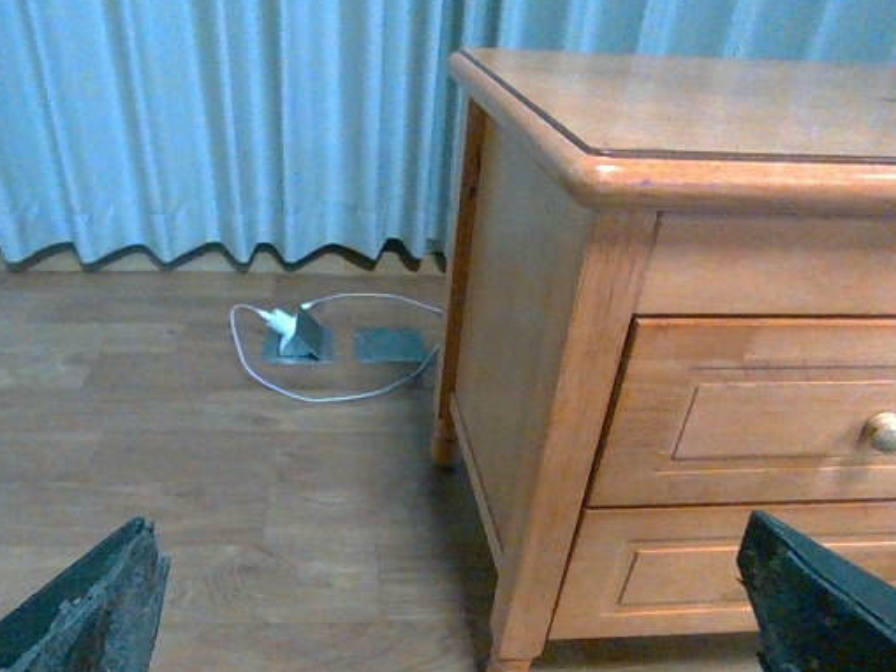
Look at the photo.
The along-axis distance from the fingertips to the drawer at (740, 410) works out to 12.6 inches.
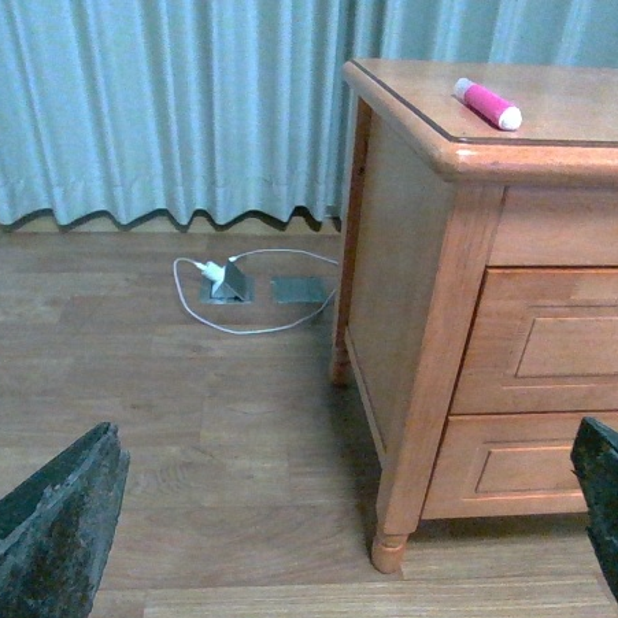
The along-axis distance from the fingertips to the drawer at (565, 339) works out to 12.6 inches.
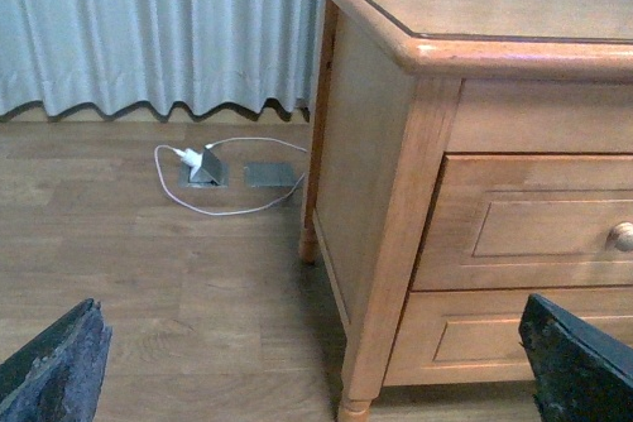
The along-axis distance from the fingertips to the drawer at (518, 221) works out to 12.5 inches.
